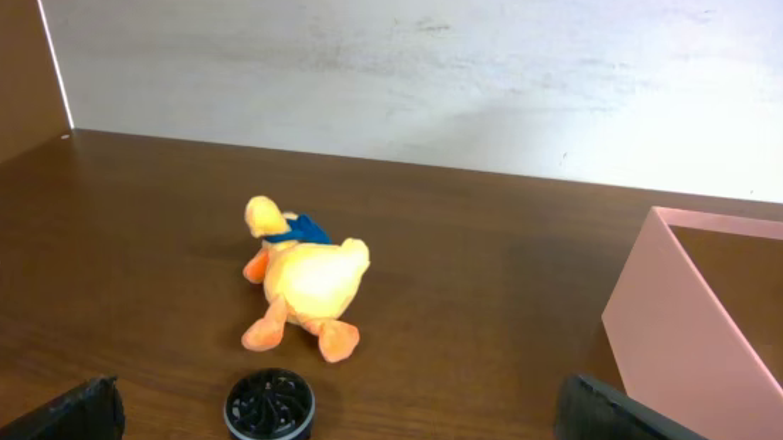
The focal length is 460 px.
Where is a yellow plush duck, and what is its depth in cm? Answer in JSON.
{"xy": [307, 270], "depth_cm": 32.3}
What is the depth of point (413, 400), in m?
0.297
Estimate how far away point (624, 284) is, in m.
0.331
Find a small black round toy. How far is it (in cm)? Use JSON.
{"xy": [270, 408], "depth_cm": 25.9}
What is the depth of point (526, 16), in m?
0.499
